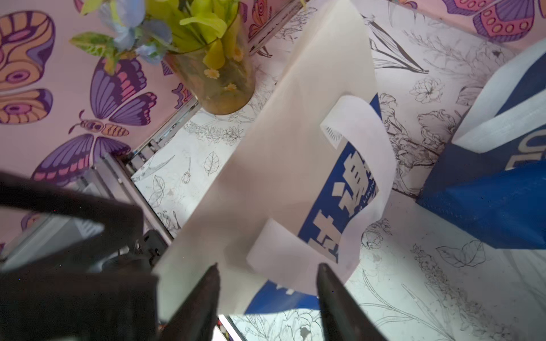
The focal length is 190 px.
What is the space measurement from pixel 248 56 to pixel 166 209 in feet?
1.069

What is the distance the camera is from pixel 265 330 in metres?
0.299

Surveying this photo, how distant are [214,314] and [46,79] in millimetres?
439

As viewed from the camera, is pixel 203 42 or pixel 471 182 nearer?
pixel 471 182

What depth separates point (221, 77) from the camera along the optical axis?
1.145 ft

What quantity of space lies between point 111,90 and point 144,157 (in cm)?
14.2

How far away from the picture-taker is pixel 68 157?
0.395 meters

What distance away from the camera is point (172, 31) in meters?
0.260

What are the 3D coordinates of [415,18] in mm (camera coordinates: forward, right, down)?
(442, 340, -320)

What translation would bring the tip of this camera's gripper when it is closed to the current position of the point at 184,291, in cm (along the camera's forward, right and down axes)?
(0.4, -4.4, 0.9)

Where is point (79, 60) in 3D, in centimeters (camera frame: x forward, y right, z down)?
(31.9, -31.4, -16.6)

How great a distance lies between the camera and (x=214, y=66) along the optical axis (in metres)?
0.321

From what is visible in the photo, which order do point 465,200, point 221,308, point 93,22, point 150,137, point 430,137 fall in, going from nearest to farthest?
point 221,308, point 465,200, point 93,22, point 430,137, point 150,137

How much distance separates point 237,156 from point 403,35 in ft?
1.760

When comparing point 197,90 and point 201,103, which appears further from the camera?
point 201,103

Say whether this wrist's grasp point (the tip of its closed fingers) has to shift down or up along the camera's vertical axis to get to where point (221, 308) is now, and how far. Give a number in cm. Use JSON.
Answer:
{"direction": "down", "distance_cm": 3.0}

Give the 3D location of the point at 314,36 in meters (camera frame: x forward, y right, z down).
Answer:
(0.116, 0.028, -0.074)

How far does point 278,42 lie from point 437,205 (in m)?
0.457

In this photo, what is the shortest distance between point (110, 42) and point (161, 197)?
26.1 centimetres

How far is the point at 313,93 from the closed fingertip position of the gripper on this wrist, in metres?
0.101

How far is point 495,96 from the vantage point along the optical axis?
0.240m

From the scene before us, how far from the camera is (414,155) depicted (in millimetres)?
348

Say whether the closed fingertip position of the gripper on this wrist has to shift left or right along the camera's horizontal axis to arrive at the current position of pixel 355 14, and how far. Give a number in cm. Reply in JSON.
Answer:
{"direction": "right", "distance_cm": 5.7}

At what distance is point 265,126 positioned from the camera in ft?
0.353

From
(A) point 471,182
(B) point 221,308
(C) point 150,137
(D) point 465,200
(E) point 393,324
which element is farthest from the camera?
(C) point 150,137

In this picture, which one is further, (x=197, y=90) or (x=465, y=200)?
(x=197, y=90)

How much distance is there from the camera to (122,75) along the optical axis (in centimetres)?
37.7
